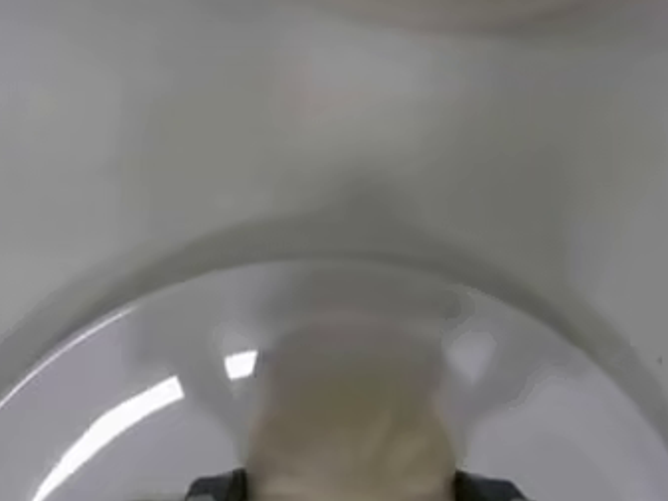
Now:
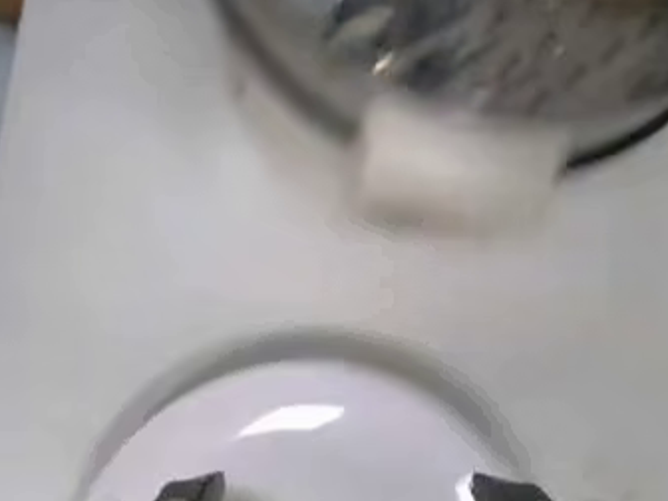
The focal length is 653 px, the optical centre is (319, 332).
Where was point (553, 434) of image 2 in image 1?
out of view
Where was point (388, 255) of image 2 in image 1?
[396, 71]
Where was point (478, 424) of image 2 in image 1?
[573, 342]
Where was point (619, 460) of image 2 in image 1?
out of view
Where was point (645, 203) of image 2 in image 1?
out of view
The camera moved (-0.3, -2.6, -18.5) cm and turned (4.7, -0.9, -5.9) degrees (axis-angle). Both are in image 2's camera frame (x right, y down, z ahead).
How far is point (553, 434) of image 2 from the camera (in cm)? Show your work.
Same point in image 1: out of view, so can't triangulate
Depth by eye ≈ 45.2 cm
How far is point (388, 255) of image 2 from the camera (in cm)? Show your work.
Same point in image 1: (396, 71)
Lens distortion: small
With the camera's turn undone = (396, 71) rotated by (-4.7, 0.9, 5.9) degrees = (427, 140)
Shift in y = 140 − 255 = -115 px
Pixels from centre = 140 − 332 = -192 px
Depth = (focal length × move down − pixels from centre × move ahead) ÷ shift = (653 × (-2.6) − (-192) × (-18.5)) ÷ (-115) = (-1697.8 − 3552) ÷ (-115) = -5249.8 ÷ (-115) = 45.7 cm
